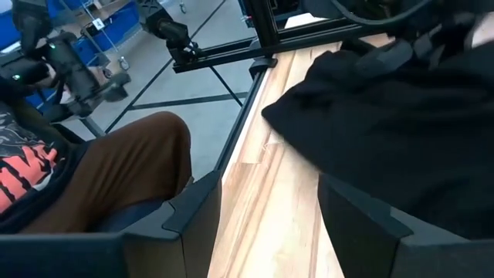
Question: hmm, the black garment at [394, 130]... left of my hand or right? Tell me briefly.
Answer: Should be right.

Question: What is the forward (approach-axis) distance from the jaw tips to the black garment at [394, 130]? Tell me briefly.
Answer: 17.8 centimeters or so.

